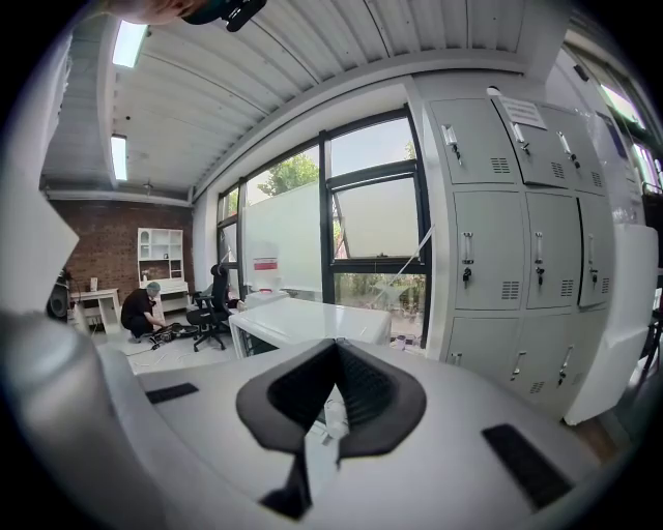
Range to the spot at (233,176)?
around 235.5 cm
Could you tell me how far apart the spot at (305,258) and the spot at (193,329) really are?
around 228.5 cm
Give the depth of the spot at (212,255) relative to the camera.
around 287.0 cm
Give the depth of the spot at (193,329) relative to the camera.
around 194.2 cm
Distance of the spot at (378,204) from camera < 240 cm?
yes
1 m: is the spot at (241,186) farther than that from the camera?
yes
